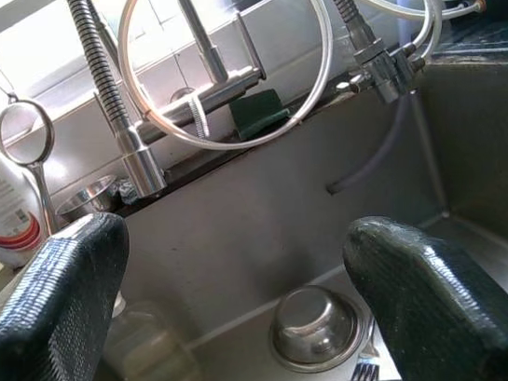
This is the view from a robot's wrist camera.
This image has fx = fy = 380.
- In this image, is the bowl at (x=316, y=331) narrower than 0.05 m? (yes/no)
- no
